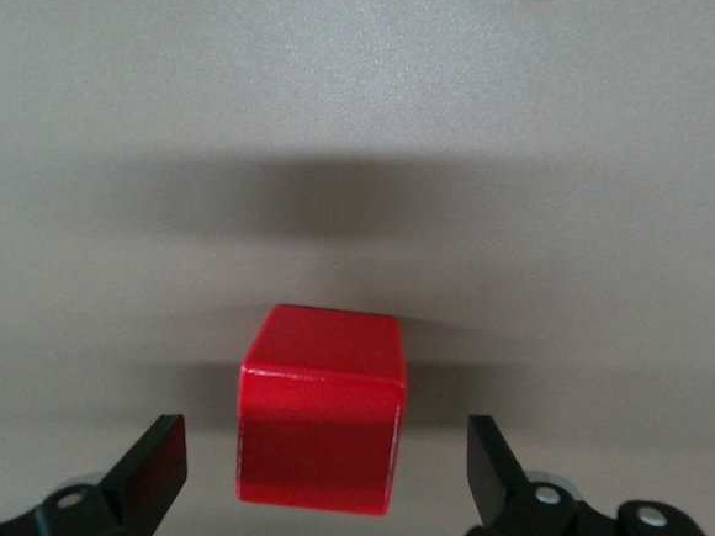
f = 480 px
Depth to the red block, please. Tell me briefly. Roughly 0.142 meters.
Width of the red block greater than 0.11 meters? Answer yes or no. no
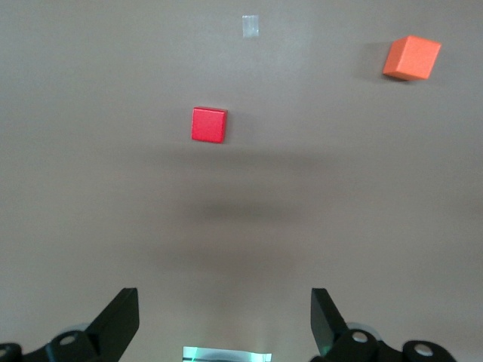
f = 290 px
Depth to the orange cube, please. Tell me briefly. Roughly 0.414 meters.
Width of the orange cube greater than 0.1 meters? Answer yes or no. no
